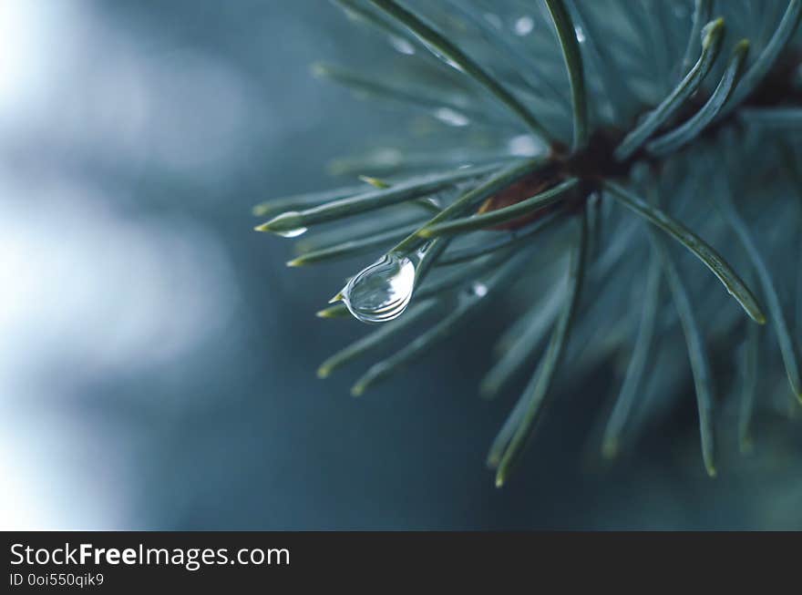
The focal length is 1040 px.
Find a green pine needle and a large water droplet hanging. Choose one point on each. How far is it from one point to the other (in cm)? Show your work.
Green pine needle: pixel (694, 248), depth ≈ 8.0 cm
Large water droplet hanging: pixel (381, 289), depth ≈ 8.0 cm
Gap in the image plane ≈ 2.4 cm
Depth gap = 8.0 - 8.0 = 0.0 cm
Straight-line distance = sqrt(gap in the image plane^2 + depth gap^2) = sqrt(2.4^2 + 0.0^2) = 2.4 cm
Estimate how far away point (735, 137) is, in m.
0.10
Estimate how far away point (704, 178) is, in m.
0.10
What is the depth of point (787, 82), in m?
0.10
